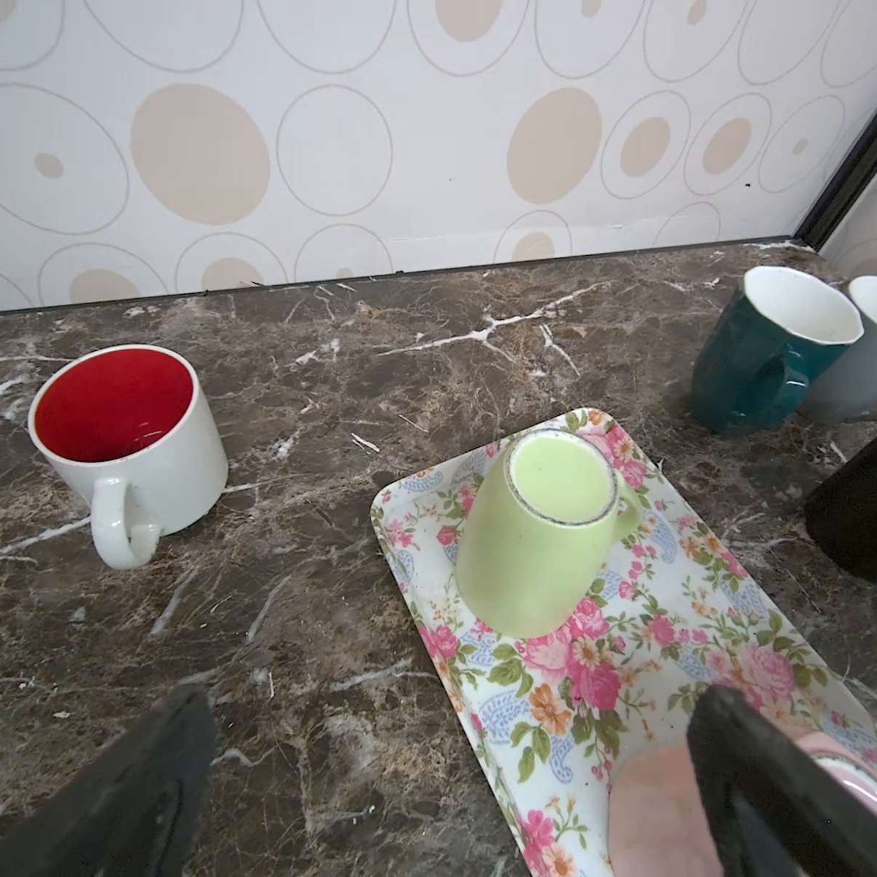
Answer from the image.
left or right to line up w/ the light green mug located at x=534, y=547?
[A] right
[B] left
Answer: A
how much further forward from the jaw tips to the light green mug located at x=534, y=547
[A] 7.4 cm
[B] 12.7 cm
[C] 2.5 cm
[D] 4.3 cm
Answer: B
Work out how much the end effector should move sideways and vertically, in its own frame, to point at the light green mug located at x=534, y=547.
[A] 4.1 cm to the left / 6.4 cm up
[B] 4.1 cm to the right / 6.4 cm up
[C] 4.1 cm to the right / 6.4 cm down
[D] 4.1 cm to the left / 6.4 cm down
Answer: C
